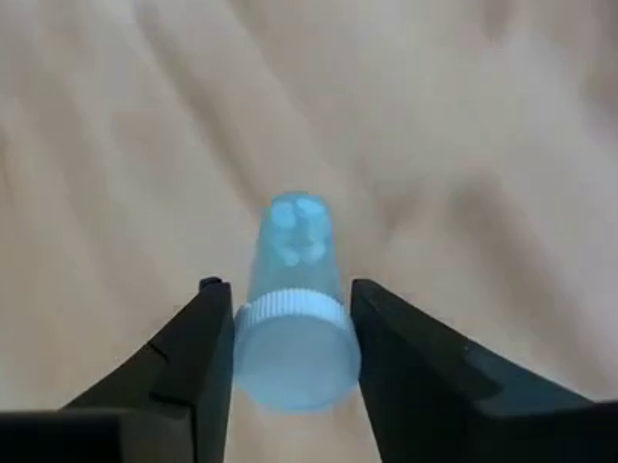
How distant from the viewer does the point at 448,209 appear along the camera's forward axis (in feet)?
0.658

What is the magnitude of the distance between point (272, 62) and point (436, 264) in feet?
0.353

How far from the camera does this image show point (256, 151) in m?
0.213

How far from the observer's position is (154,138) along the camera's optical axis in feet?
0.724

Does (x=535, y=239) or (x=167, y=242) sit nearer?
(x=535, y=239)

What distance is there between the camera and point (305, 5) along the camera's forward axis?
211mm

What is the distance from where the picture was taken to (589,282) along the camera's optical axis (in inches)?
7.58

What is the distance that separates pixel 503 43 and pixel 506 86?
1.7 cm

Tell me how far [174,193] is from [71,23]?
0.100 metres

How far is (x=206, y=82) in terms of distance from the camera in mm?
217

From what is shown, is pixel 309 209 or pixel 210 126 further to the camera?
pixel 210 126

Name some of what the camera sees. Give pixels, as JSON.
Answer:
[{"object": "clear medicine bottle", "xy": [292, 302]}]

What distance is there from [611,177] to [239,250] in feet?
0.468

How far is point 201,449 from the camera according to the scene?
0.224 feet

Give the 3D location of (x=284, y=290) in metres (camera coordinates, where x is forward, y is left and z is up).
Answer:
(0.097, 0.005, -0.011)

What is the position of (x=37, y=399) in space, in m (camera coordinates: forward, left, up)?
(0.227, 0.129, -0.080)

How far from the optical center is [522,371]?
0.230 ft
